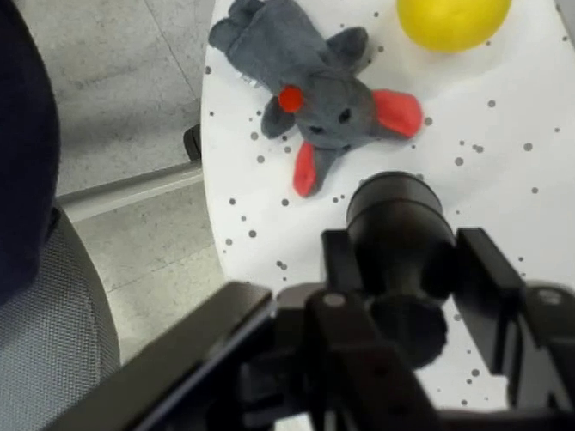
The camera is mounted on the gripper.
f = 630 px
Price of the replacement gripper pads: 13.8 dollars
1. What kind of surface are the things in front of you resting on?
They are resting on a white tabletop with dark speckles.
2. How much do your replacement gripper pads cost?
The replacement gripper pads cost 13.8 dollars.
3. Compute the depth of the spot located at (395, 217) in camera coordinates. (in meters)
0.172m
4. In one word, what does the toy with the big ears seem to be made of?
Fabric
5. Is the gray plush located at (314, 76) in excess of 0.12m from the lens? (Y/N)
Y
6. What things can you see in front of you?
I can see a gray stuffed animal, a rounded yellow object, a dark cylindrical object by my gripper, a speckled table and part of a mesh chair.
